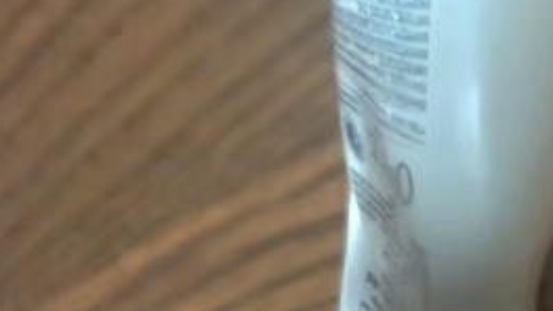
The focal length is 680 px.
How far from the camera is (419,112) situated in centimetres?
10.5

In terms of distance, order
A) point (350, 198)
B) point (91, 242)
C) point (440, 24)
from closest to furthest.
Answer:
point (440, 24)
point (350, 198)
point (91, 242)

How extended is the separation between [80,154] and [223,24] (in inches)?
2.12

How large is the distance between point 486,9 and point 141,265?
115mm

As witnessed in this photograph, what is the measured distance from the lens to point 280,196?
0.155 metres

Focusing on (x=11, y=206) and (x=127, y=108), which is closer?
(x=127, y=108)

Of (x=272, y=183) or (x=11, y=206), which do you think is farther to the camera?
(x=11, y=206)

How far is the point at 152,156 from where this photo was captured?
16.7 cm

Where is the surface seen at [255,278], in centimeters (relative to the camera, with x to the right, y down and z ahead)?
(-0.4, 2.9, 16.6)

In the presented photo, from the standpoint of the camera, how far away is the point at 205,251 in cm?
16.9

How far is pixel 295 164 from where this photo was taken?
0.494 ft

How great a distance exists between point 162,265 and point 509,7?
11.2 cm

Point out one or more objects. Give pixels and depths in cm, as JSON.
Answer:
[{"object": "white tube", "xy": [453, 83], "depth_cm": 10.2}]

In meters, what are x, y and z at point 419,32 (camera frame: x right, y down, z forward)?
(0.022, -0.019, 0.103)

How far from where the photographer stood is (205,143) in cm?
15.9

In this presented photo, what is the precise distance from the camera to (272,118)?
0.149 metres

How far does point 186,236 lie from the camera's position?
0.558ft
